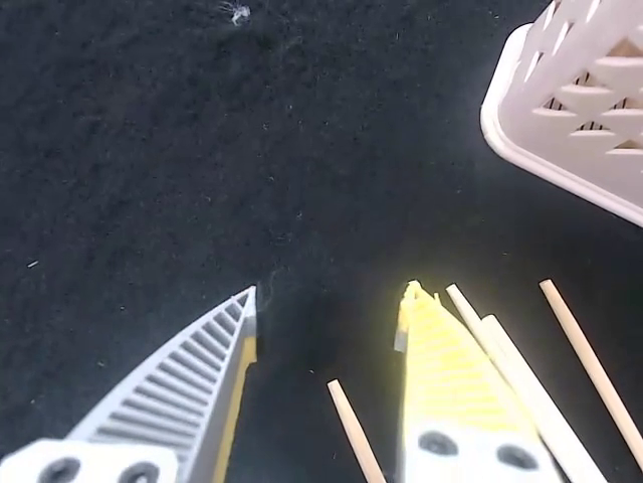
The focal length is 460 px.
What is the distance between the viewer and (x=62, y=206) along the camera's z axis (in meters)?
0.163

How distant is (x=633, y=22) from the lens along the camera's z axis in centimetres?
12.3

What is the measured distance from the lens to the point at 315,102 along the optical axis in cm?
18.7

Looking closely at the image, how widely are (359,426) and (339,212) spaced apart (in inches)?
3.03

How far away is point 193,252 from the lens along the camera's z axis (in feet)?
0.542

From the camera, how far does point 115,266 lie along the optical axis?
16.0 centimetres

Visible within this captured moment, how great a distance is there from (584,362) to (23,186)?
8.53 inches

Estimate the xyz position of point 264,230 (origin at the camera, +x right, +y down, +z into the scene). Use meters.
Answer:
(-0.017, -0.002, 0.171)

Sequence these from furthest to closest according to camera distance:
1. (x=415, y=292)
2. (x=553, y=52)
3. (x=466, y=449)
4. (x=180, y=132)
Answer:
(x=180, y=132)
(x=553, y=52)
(x=415, y=292)
(x=466, y=449)

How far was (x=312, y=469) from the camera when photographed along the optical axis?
0.153 metres

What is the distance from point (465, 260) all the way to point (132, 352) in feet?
0.415

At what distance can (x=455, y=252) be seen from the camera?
179 mm

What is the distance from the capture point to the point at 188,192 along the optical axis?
0.559 ft

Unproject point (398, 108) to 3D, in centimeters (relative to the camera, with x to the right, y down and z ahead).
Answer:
(3.7, -5.3, 19.2)

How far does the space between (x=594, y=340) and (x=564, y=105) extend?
0.091m

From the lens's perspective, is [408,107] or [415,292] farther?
[408,107]

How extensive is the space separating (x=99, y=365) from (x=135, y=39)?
125mm

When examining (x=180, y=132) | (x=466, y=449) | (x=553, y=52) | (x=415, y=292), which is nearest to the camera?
(x=466, y=449)

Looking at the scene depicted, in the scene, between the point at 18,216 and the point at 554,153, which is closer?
the point at 18,216

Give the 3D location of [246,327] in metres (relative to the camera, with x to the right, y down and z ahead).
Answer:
(-0.016, 0.024, 0.116)

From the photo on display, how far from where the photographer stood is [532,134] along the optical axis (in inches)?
7.05

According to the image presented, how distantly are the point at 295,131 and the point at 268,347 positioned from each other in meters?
0.084

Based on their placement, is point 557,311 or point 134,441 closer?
point 134,441
